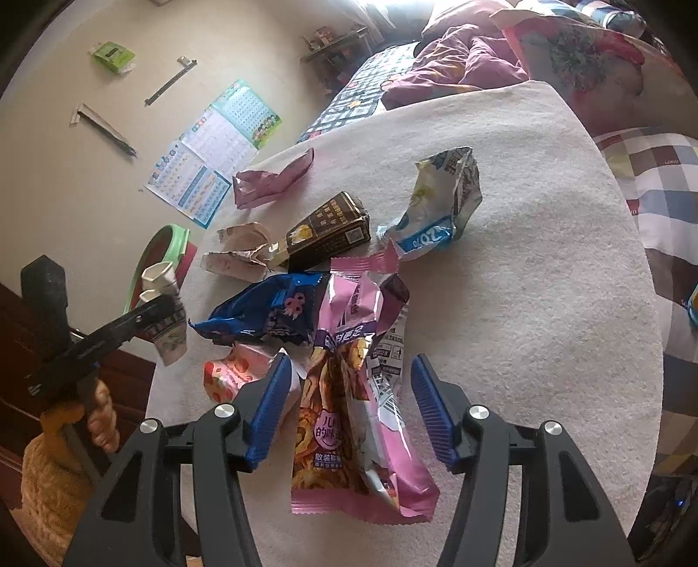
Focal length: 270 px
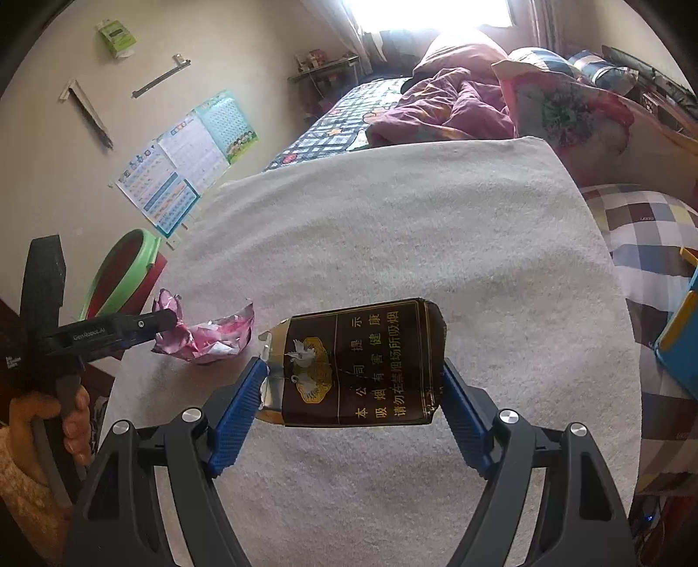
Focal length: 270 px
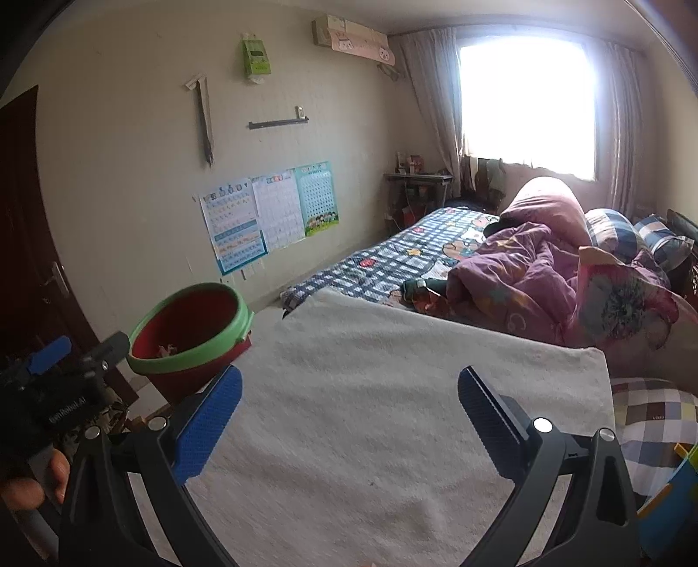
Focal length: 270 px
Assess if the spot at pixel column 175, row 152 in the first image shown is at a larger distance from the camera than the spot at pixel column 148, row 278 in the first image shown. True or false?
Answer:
true
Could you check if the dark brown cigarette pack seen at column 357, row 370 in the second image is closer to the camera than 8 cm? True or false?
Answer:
false
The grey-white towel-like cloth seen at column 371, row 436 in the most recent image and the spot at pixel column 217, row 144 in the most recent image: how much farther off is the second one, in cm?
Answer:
It's 109.4 cm deeper.
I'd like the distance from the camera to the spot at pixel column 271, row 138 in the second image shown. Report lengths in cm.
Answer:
The spot at pixel column 271, row 138 in the second image shown sits about 207.0 cm away.
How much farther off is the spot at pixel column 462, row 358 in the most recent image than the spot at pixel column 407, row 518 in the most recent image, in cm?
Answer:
It's 16.1 cm farther away.
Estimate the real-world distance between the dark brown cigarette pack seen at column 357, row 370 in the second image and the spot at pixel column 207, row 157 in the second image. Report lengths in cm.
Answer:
approx 207.5 cm
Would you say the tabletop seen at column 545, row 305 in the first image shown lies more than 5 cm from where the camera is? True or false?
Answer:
true
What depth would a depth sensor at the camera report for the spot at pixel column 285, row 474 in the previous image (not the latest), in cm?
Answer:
Around 14.3 cm.
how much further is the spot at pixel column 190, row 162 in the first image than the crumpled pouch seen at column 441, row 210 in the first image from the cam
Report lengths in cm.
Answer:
Around 126.7 cm deeper.
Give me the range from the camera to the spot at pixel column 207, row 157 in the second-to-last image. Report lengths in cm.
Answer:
Roughly 157.4 cm from the viewpoint.
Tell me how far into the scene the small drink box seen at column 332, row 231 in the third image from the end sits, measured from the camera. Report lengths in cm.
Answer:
It's about 20.0 cm away.
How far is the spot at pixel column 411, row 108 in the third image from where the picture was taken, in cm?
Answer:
Close to 243.4 cm.
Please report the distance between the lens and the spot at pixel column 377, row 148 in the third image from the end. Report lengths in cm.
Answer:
26.1 cm from the camera.
